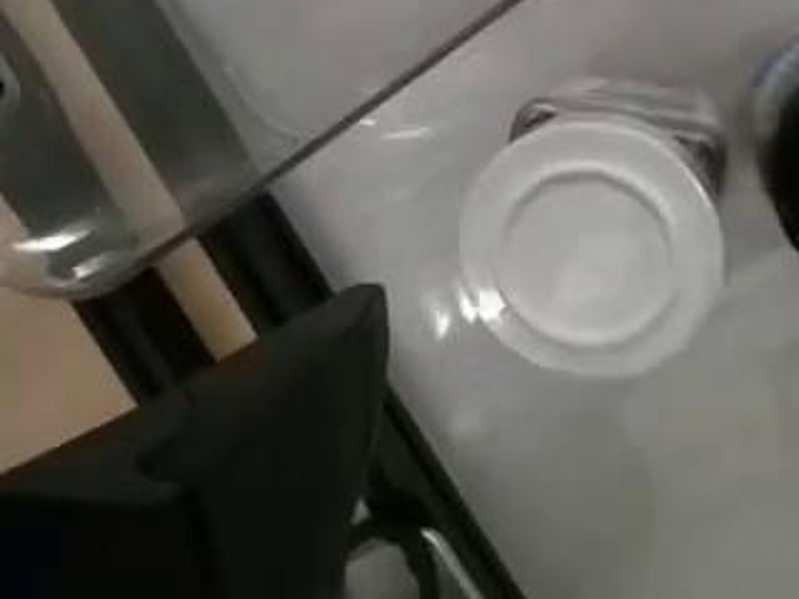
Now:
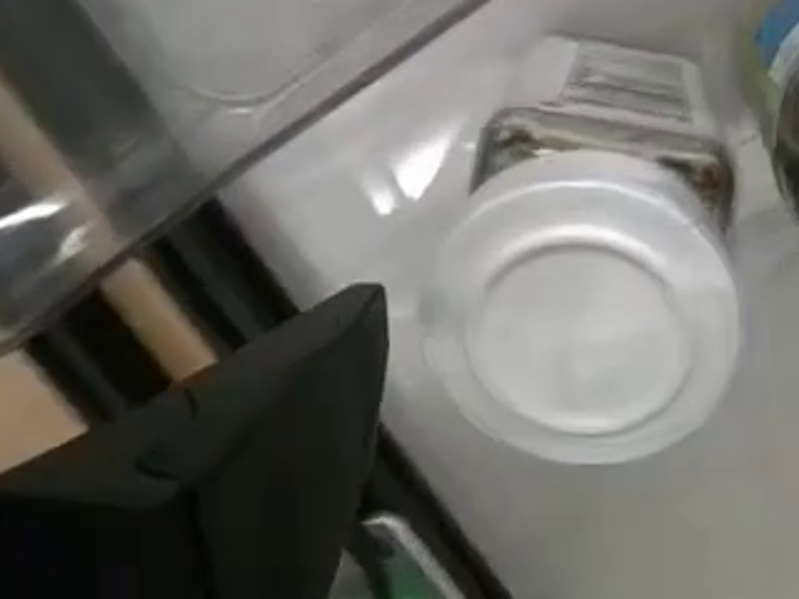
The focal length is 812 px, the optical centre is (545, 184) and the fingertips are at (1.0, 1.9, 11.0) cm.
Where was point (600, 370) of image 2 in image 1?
[603, 287]
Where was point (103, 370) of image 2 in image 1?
[156, 347]
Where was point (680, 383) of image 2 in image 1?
[669, 294]
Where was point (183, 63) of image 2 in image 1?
[264, 94]
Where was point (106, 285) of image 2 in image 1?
[164, 267]
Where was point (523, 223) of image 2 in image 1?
[539, 158]
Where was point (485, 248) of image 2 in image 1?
[508, 183]
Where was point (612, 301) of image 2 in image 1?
[613, 225]
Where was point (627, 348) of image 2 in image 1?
[627, 267]
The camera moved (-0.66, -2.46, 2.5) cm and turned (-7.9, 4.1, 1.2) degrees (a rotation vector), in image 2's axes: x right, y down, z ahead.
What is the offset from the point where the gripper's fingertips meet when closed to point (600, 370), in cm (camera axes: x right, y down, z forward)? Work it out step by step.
Match in image 1: (603, 287)
Lens distortion: small
Corrected for the turn = (603, 287) rotated by (7.9, -4.1, -1.2) degrees = (545, 174)
Parallax in y = 174 − 370 = -196 px
Pixels from centre = 174 − 184 = -10 px
Depth = (focal length × move down − pixels from centre × move ahead) / parallax = (812 × (-2.46) − (-10) × 2.5) / (-196) = (-1997.52 − (-25)) / (-196) = -1972.52 / (-196) = 10.1 cm
Right of the camera = (x − centre x) × depth / focal length = (600 − 545) × 10.1 / 812 = 0.7 cm
Down from the camera = (y − centre y) × depth / focal length = (370 − 184) × 10.1 / 812 = 2.3 cm
From the fingertips = (right, down, depth) − fingertips = (0.7, 2.3, 10.1) − (1.0, 1.9, 11.0) = (-0.3, 0.4, -0.9) cm
Between the fingers? yes
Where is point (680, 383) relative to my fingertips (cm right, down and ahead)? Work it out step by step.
Match in image 1: (669, 294)
Lens distortion: small
Corrected for the turn = (669, 294) rotated by (7.9, -4.1, -1.2) degrees = (610, 179)
Parallax in y = 179 − 383 = -204 px
Pixels from centre = 179 − 184 = -5 px
Depth = (focal length × move down − pixels from centre × move ahead) / parallax = (812 × (-2.46) − (-5) × 2.5) / (-204) = (-1997.52 − (-12.5)) / (-204) = -1985.02 / (-204) = 9.7 cm
Right of the camera = (x − centre x) × depth / focal length = (680 − 545) × 9.7 / 812 = 1.6 cm
Down from the camera = (y − centre y) × depth / focal length = (383 − 184) × 9.7 / 812 = 2.4 cm
From the fingertips = (right, down, depth) − fingertips = (1.6, 2.4, 9.7) − (1.0, 1.9, 11.0) = (0.6, 0.5, -1.3) cm
Between the fingers? yes
